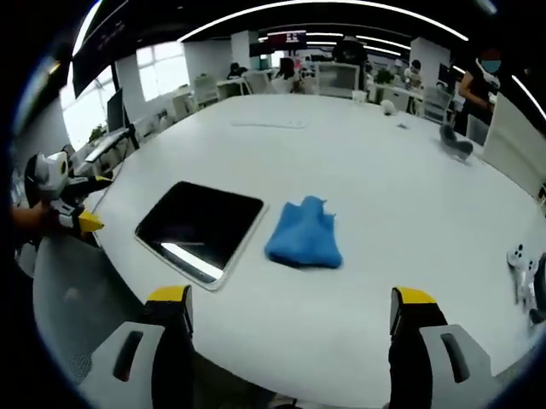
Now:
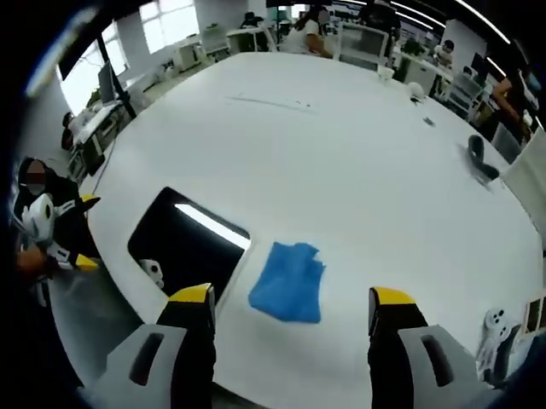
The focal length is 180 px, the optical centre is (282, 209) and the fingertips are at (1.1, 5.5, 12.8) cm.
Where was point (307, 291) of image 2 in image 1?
[324, 236]
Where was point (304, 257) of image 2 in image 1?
[315, 208]
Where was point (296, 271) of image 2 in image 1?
[309, 219]
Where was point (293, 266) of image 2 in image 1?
[306, 215]
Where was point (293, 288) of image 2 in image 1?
[309, 234]
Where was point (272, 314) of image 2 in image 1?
[291, 263]
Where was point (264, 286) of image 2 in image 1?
[281, 235]
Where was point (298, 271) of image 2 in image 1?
[312, 219]
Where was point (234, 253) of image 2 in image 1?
[248, 216]
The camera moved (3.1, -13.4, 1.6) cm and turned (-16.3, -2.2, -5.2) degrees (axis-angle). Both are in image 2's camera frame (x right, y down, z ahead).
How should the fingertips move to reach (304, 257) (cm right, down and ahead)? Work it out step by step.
Match in image 1: (315, 208)
Lens distortion: small
Without the rotation = (315, 208) rotated by (16.3, 2.2, 5.2) degrees = (326, 159)
Parallax in y = 159 - 257 = -98 px
Pixels from centre = 159 - 209 = -50 px
Depth = (focal length × move down - pixels from centre × move ahead) / parallax = (180 × (-13.4) - (-50) × 1.6) / (-98) = (-2412 - (-80)) / (-98) = -2332 / (-98) = 23.8 cm
Right of the camera ≈ 3.0 cm
Down from the camera ≈ 6.6 cm
From the fingertips = (right, down, depth) - fingertips = (3.0, 6.6, 23.8) - (1.1, 5.5, 12.8) = (1.9, 1.1, 11.0) cm
Would closing now pinch that exact spot? no
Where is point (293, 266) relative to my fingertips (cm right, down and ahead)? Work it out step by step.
Match in image 1: (306, 215)
Lens distortion: small
Without the rotation = (306, 215) rotated by (16.3, 2.2, 5.2) degrees = (316, 165)
Parallax in y = 165 - 266 = -101 px
Pixels from centre = 165 - 209 = -44 px
Depth = (focal length × move down - pixels from centre × move ahead) / parallax = (180 × (-13.4) - (-44) × 1.6) / (-101) = (-2412 - (-70.4)) / (-101) = -2341.6 / (-101) = 23.2 cm
Right of the camera ≈ 1.5 cm
Down from the camera ≈ 7.6 cm
From the fingertips = (right, down, depth) - fingertips = (1.5, 7.6, 23.2) - (1.1, 5.5, 12.8) = (0.4, 2.1, 10.4) cm
Would closing now pinch that exact spot? no
